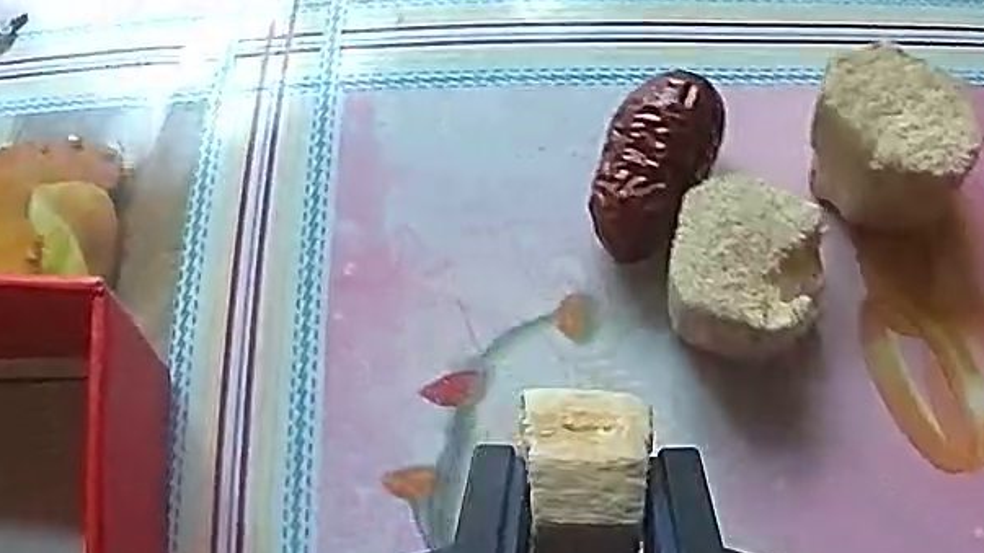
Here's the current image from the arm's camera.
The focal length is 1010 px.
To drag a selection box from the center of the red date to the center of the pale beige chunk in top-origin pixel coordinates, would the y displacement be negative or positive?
positive
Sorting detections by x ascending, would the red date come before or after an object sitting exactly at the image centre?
after
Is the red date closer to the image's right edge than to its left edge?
yes
